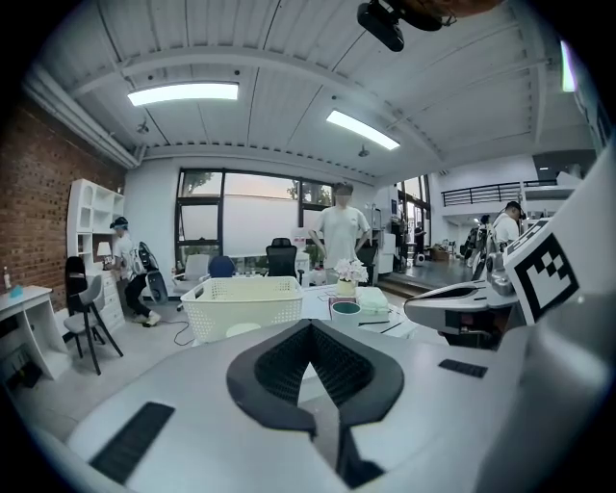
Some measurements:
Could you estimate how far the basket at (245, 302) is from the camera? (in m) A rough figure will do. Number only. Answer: 0.3
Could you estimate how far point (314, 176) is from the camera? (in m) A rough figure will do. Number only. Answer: 3.2
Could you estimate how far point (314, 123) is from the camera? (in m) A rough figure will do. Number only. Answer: 1.8
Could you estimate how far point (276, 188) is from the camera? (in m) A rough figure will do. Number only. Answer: 3.0
